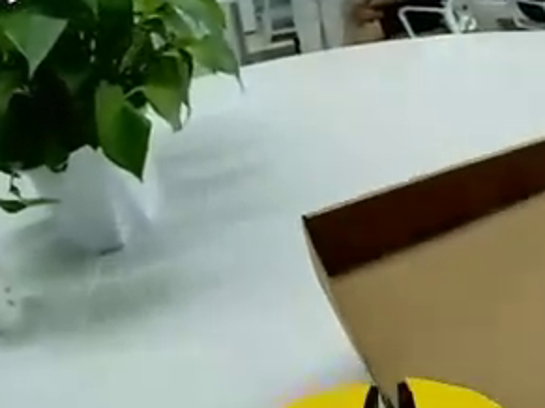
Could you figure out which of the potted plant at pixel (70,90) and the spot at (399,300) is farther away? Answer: The potted plant at pixel (70,90)
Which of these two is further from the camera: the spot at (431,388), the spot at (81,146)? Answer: The spot at (81,146)
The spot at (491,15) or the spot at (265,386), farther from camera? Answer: The spot at (491,15)
